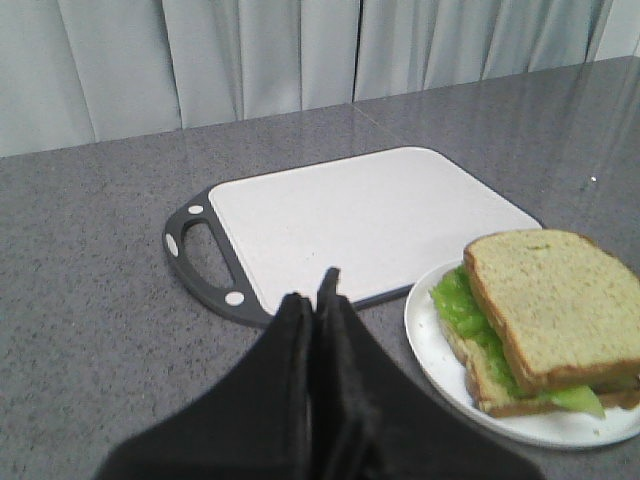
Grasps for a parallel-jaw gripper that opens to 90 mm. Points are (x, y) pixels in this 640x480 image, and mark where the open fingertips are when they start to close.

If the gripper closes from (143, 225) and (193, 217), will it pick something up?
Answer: No

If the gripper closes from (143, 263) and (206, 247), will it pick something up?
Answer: Yes

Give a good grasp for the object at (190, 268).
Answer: [[154, 261], [197, 250]]

